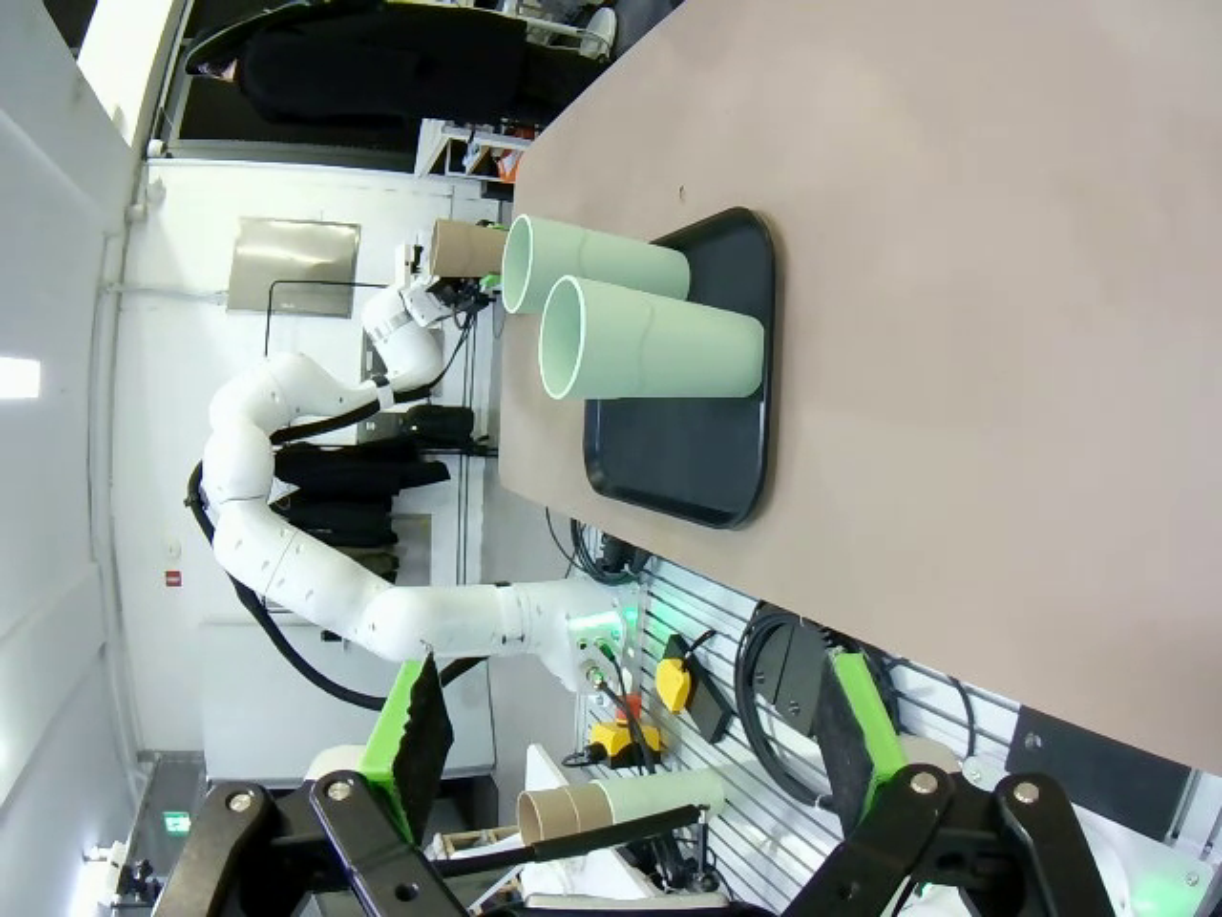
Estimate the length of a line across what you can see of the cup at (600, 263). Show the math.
Physical size ≈ 17.0 cm
Edges: (503, 263), (688, 263)
Apparent size = 688 - 503 = 185 px
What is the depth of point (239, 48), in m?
1.917
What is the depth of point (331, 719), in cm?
404.9
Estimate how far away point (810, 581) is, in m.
0.473
